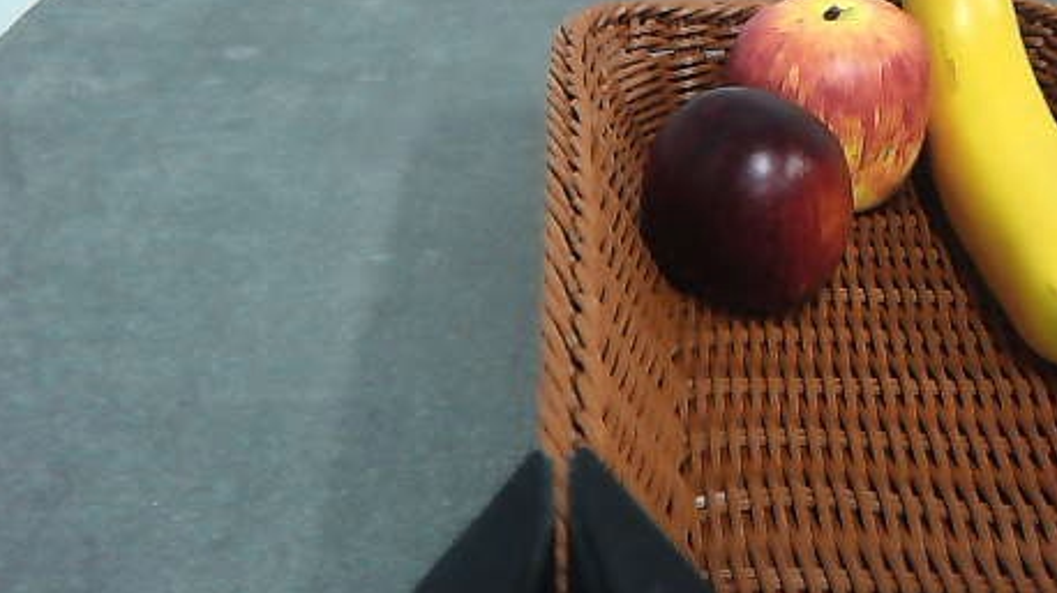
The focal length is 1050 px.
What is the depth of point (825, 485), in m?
0.27
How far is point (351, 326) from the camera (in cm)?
33.5
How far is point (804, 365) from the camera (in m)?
0.31
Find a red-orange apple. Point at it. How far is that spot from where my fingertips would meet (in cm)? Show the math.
Where the fingertips would meet: pixel (570, 481), depth ≈ 12.3 cm
Red-orange apple: pixel (845, 54), depth ≈ 33.3 cm
Ahead = object depth − fingertip depth = 33.3 − 12.3 = 21.0 cm
Right of the fingertips ≈ 8.9 cm
Down from the fingertips ≈ -8.5 cm
Distance = √(ahead² + right² + down²) = √(21.0² + 8.9² + (-8.5)²) = 24.3 cm
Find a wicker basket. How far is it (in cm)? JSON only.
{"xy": [984, 538], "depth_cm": 25.4}
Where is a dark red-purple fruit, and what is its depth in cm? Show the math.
Position in the image: (746, 183)
Edges: (734, 310), (761, 90)
Size in pixels = √((761 − 734)² + (310 − 90)²) = 222 px
Real size ≈ 6.6 cm
Depth = focal length × real size ÷ size in pixels = 1050 × 6.6 ÷ 222 = 31.2 cm
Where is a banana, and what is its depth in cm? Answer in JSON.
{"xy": [1055, 250], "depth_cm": 29.0}
